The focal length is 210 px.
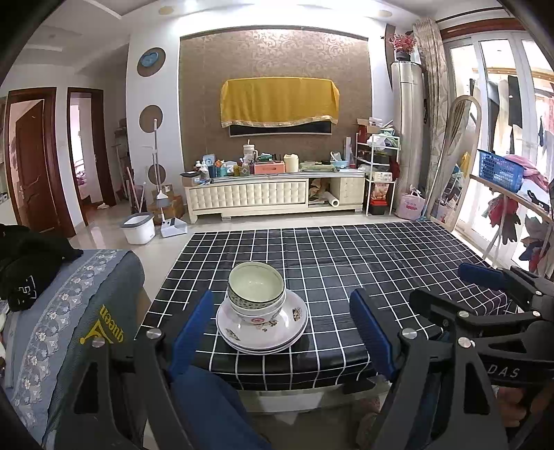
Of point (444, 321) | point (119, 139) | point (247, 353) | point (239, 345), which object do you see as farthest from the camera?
point (119, 139)

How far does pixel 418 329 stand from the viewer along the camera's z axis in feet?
1.157

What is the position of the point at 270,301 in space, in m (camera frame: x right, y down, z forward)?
(-0.015, 0.114, 0.336)

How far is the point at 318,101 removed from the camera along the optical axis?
172.0 centimetres

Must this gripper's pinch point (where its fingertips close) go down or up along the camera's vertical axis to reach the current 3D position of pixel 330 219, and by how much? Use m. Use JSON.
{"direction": "up", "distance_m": 0.151}

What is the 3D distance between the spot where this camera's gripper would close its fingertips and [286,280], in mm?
418

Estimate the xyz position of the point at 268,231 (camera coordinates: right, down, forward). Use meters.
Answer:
(-0.044, -0.003, 0.788)

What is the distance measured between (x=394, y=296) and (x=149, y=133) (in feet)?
7.889

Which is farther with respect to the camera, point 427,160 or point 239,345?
point 427,160

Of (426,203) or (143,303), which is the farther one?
(426,203)

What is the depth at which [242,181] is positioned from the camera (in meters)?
1.747

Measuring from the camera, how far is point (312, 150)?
2.004 meters

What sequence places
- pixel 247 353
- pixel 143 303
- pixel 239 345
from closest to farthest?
pixel 239 345 → pixel 247 353 → pixel 143 303

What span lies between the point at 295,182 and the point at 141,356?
1.832 metres

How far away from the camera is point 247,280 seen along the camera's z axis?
37.2cm

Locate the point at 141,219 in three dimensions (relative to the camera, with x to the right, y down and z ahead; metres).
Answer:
(-1.201, -0.114, 1.553)

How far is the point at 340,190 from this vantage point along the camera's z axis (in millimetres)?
1912

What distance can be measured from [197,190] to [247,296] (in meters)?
1.641

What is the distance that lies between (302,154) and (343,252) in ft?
5.274

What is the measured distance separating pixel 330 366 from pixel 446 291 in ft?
1.298

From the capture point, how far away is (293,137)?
1.933 metres

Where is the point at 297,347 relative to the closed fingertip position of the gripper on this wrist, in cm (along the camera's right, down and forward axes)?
(3.3, 18.0, 22.4)

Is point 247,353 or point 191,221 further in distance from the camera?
point 191,221

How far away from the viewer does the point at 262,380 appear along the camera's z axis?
315mm

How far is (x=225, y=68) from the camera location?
1563 mm

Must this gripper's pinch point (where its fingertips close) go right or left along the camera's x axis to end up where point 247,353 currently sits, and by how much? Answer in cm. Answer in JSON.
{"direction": "left", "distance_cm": 6.0}

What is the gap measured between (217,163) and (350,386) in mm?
1784
